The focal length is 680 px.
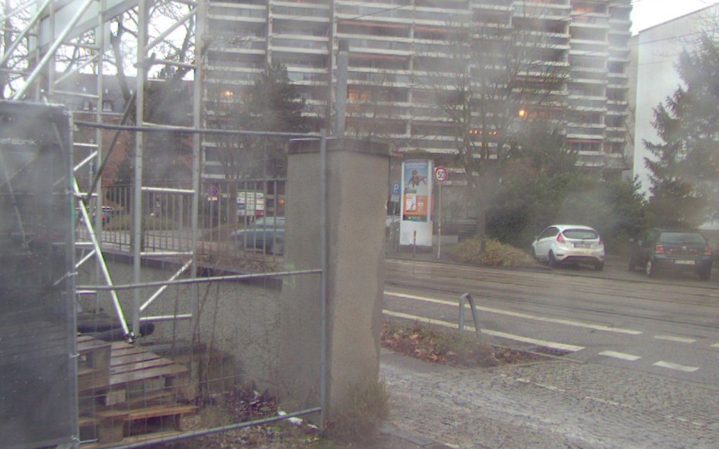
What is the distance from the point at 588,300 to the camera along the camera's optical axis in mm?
13834

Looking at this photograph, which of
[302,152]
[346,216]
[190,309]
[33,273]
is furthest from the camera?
[302,152]

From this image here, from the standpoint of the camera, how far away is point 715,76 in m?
25.5

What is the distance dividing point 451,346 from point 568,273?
525 inches

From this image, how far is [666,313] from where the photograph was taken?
41.2 ft

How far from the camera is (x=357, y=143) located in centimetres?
6143

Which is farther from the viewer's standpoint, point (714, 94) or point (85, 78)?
point (714, 94)

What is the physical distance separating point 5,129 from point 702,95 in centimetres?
2586

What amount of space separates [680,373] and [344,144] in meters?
53.8

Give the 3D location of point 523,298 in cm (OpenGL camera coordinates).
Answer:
(309, -137, -1389)

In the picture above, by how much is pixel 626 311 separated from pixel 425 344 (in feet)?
18.5

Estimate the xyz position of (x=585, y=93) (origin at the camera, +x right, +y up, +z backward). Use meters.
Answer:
(22.91, 13.11, -75.89)

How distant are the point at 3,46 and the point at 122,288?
2630 millimetres

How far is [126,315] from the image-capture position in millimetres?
6903

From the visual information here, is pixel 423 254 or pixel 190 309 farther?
pixel 423 254

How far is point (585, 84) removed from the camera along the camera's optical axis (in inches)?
3077

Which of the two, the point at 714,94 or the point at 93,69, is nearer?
the point at 93,69

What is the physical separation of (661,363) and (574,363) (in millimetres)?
1230

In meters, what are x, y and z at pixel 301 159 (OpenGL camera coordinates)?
(-5.39, 5.64, -61.63)

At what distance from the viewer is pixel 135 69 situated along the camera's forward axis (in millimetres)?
15818

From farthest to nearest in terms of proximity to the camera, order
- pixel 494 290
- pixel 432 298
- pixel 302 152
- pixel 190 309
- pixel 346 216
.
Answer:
pixel 302 152 > pixel 346 216 > pixel 494 290 > pixel 432 298 > pixel 190 309

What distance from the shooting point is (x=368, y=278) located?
1666 cm

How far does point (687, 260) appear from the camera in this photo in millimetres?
22032
